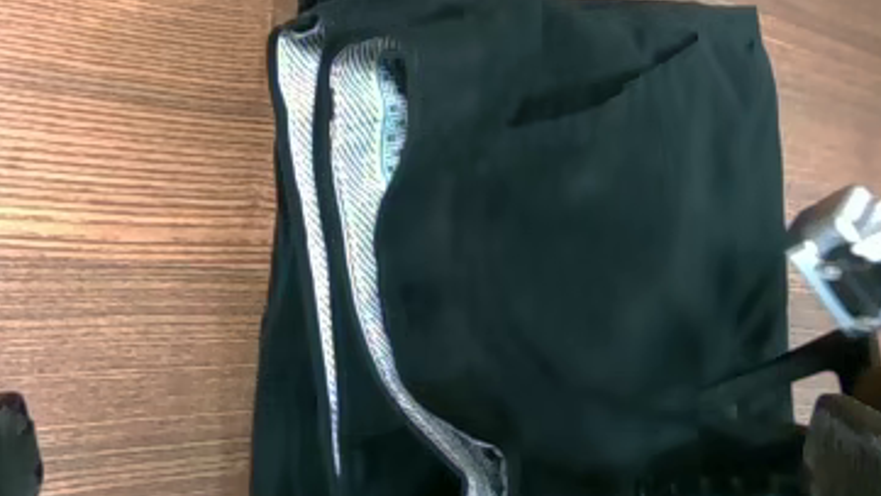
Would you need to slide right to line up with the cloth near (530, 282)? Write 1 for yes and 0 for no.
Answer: 1
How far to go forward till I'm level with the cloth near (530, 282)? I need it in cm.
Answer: 19.0 centimeters
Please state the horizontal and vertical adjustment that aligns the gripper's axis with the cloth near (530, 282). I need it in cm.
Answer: right 4.2 centimeters, then down 11.2 centimeters
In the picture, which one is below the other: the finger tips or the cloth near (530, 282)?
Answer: the finger tips
